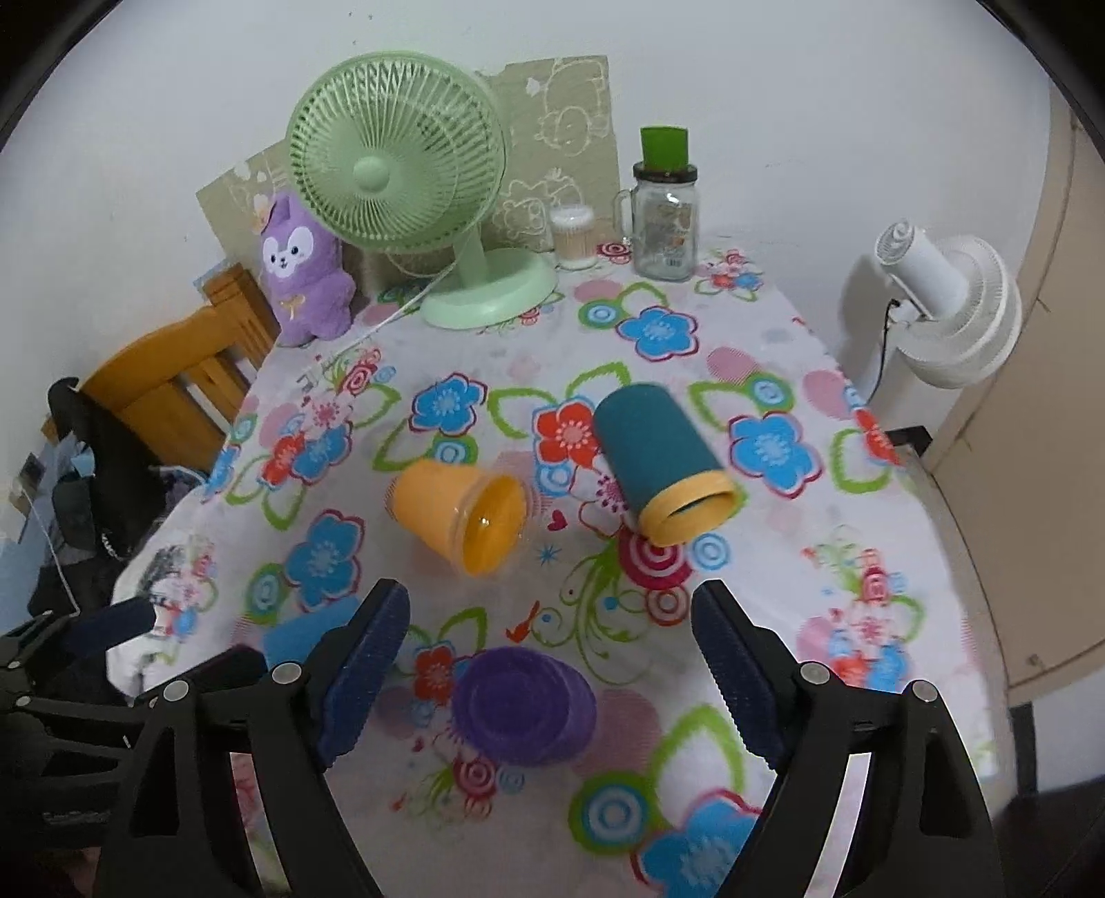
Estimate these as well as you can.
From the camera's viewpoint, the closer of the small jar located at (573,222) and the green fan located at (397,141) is the green fan.
